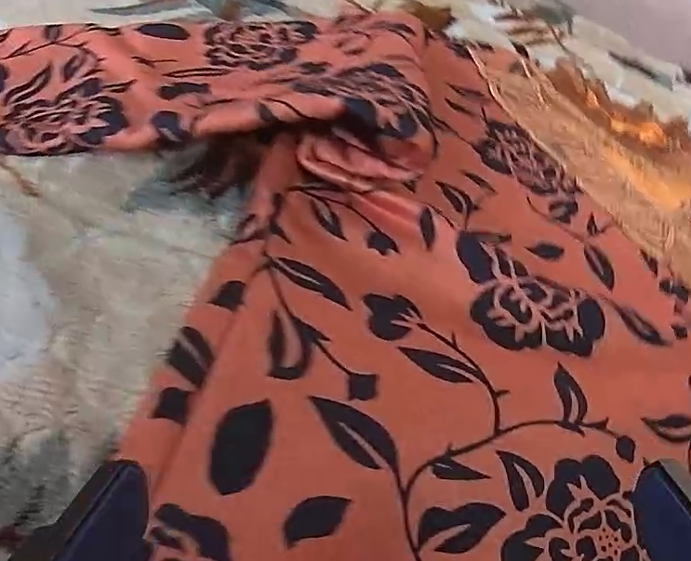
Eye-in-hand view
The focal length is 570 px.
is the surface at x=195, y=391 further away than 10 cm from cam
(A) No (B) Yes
B
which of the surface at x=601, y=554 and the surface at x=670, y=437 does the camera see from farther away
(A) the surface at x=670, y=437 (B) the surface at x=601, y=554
A
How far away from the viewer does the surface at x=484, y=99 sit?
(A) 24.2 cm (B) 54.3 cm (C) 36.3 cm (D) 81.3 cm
C
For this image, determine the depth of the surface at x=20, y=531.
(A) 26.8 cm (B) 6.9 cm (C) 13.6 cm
C
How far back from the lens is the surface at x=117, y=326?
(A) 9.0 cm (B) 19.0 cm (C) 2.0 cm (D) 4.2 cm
B
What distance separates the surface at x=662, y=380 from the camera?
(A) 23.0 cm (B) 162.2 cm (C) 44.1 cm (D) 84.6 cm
A
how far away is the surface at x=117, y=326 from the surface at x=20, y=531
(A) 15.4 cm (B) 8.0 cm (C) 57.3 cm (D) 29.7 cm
B
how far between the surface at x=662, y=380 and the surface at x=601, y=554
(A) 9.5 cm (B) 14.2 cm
A
